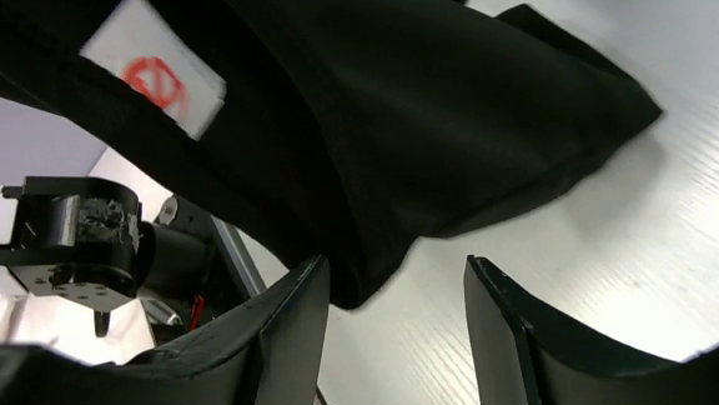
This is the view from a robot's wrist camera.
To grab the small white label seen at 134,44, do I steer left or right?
left

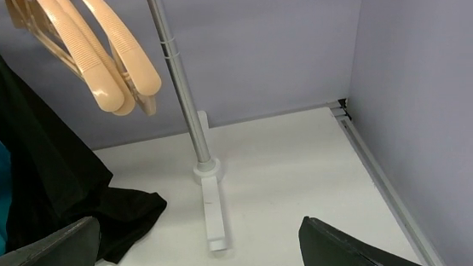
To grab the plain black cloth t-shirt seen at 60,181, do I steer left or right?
left

